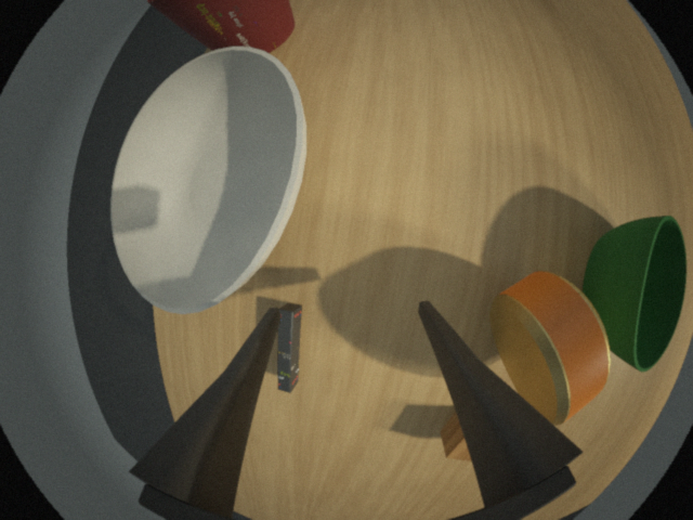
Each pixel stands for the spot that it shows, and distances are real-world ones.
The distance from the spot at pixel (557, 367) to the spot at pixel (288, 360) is 148 millimetres.
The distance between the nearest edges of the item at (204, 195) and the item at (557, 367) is 110 millimetres.
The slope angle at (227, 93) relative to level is 47°.
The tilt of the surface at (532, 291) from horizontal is 80°.
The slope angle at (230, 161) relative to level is 0°.
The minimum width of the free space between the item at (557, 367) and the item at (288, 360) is 117 millimetres.
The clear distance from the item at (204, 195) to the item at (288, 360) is 30 millimetres.
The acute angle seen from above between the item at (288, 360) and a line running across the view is 84°.
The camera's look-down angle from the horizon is 80°.
